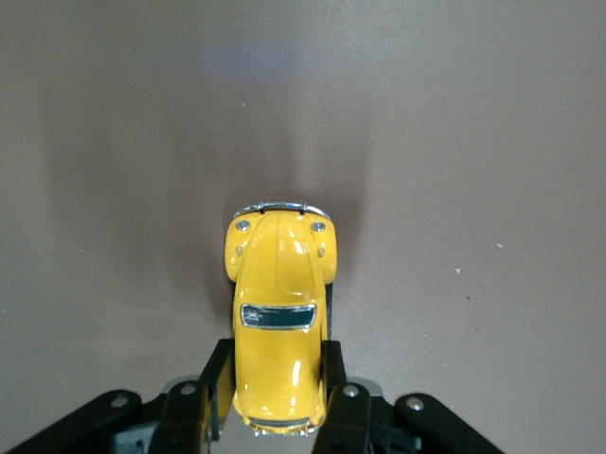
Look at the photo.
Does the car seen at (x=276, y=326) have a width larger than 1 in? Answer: Yep
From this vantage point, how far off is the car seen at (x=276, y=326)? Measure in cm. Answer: About 14 cm
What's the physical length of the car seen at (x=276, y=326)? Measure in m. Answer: About 0.09 m
